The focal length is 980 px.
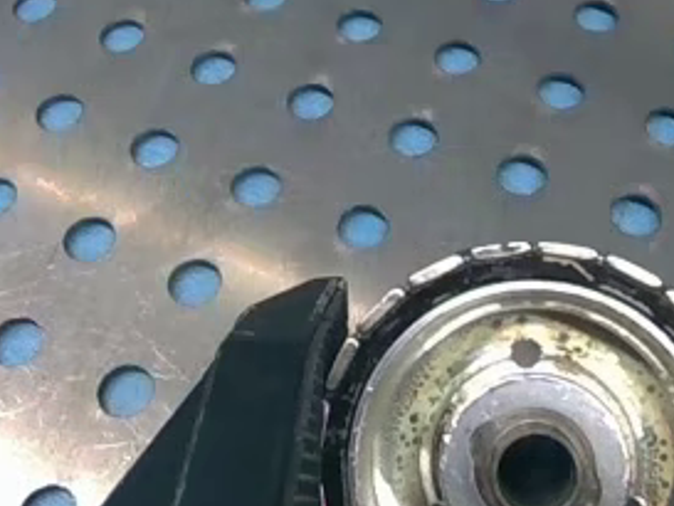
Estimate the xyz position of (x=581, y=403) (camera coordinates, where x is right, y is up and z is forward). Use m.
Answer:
(0.021, -0.013, 0.084)

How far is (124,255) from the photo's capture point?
133 mm

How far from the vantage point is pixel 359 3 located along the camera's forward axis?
0.508ft

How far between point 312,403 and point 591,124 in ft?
0.258

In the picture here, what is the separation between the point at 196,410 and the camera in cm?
7.6

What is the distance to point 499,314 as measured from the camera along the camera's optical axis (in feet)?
0.291

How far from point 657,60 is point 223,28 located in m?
0.068

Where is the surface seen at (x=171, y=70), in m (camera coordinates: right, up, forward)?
(-0.025, 0.028, 0.150)

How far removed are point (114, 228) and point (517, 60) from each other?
0.064 metres

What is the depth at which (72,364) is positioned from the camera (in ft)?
0.410

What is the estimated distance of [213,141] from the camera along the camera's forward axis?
14.2 cm

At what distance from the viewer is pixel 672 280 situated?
126mm

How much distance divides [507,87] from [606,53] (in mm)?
17

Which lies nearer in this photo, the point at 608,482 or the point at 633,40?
the point at 608,482

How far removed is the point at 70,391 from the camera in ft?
0.404

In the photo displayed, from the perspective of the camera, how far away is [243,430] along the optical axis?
0.073m

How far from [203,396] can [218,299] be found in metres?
0.051

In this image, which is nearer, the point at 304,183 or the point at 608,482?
the point at 608,482

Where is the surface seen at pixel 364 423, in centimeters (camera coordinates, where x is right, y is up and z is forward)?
(0.2, -1.5, 8.8)
